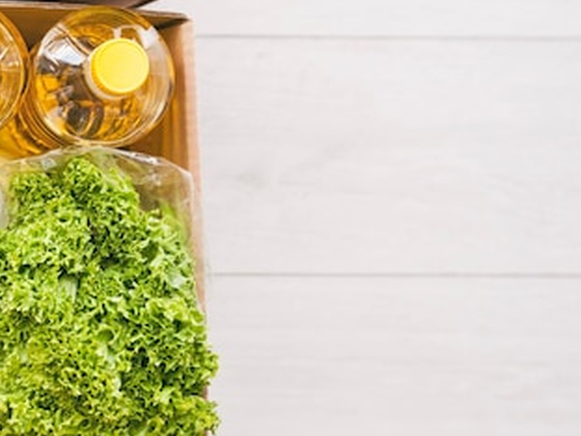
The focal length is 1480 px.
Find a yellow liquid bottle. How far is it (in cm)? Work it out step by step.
Location: (95, 82)
Opposite edges: (13, 140), (161, 34)
Apparent size = √((161 − 13)² + (140 − 34)²) = 182 px
True size ≈ 10.8 cm
Depth = focal length × true size / apparent size = 1480 × 10.8 / 182 = 87.8 cm
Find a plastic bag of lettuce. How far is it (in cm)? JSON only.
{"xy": [81, 328], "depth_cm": 83.8}
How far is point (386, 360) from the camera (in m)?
1.125
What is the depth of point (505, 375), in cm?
113.3
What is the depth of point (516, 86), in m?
1.123
